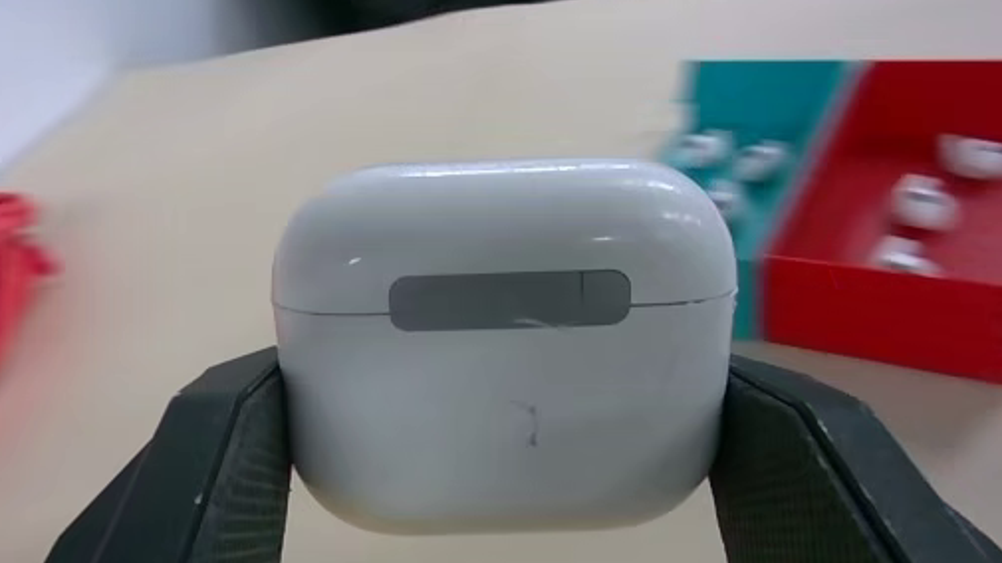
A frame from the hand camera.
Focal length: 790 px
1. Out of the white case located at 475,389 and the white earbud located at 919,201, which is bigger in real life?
the white case
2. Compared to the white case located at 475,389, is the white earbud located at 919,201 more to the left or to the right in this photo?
right
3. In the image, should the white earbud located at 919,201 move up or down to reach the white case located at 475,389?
down
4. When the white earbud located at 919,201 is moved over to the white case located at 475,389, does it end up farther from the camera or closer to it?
closer
